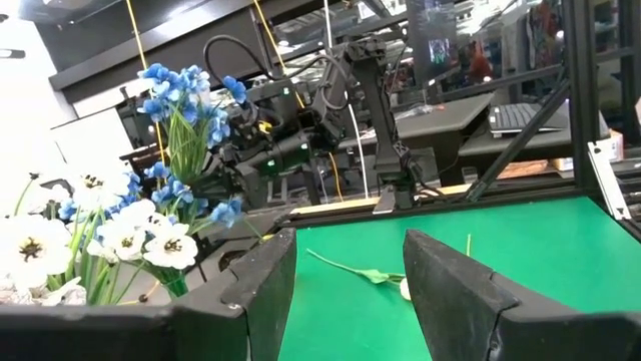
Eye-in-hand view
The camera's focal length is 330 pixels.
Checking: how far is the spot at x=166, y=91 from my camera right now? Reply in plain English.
Looking through the camera, the spot at x=166, y=91 is about 388 mm away.
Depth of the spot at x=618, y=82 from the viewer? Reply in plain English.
The distance between the lens and the spot at x=618, y=82 is 2612 mm.
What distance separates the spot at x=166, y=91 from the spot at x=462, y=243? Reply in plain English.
The distance separating the spot at x=166, y=91 and the spot at x=462, y=243 is roughly 554 mm.
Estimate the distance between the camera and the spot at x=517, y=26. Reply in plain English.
The spot at x=517, y=26 sits 3017 mm from the camera.
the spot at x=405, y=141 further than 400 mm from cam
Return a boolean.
true
